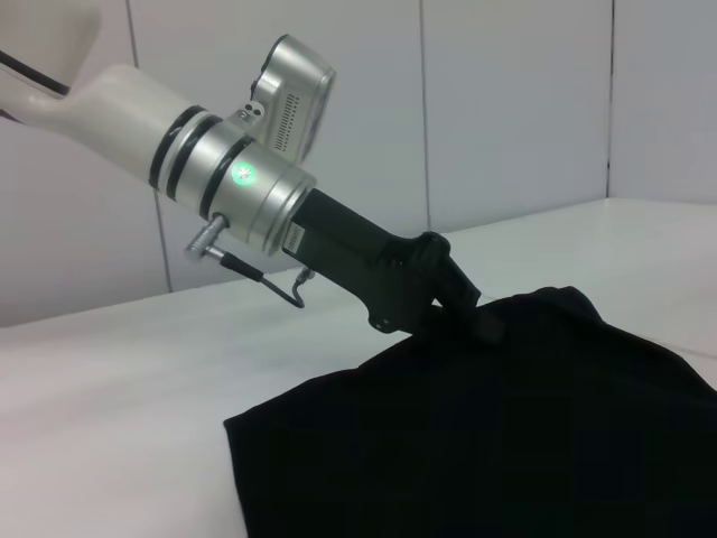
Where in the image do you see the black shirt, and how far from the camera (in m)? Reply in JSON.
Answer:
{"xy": [503, 437], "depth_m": 0.388}

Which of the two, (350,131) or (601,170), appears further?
(601,170)

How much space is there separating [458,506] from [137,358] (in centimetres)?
35.8

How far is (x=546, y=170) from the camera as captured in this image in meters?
1.134

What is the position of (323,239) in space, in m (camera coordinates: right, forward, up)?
(-0.027, 0.427, 0.020)

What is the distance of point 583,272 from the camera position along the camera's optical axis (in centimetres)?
75.7

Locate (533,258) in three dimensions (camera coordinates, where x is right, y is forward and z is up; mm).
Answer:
(208, 841, 15)

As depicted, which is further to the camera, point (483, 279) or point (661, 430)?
point (483, 279)

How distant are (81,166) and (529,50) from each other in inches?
26.77

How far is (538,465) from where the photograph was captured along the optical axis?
0.358 metres

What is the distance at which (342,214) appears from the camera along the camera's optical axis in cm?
43.3

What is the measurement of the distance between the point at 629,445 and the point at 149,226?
0.623 meters

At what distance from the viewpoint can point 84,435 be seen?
1.481 feet

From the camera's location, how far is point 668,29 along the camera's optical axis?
107.2 cm

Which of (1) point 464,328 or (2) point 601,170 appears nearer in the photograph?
(1) point 464,328

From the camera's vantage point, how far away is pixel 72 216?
30.60 inches

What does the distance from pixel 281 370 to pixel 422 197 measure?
21.27 inches

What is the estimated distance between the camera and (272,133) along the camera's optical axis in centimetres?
47.7
